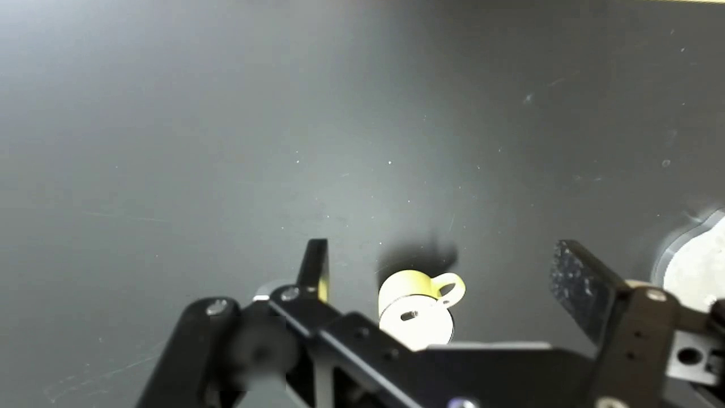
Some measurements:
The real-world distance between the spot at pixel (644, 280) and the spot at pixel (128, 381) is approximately 79.7 centimeters.
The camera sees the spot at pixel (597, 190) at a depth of 57.1 centimeters.
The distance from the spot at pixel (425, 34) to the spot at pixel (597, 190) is 31.5 centimeters.
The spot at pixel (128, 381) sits 64.6 centimeters from the camera.
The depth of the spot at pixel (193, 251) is 58.6 centimeters.
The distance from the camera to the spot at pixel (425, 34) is 50.7 centimeters.
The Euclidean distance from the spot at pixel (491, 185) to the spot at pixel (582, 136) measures 13.2 centimeters.
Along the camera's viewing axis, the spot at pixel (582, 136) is 54.8 centimeters out.
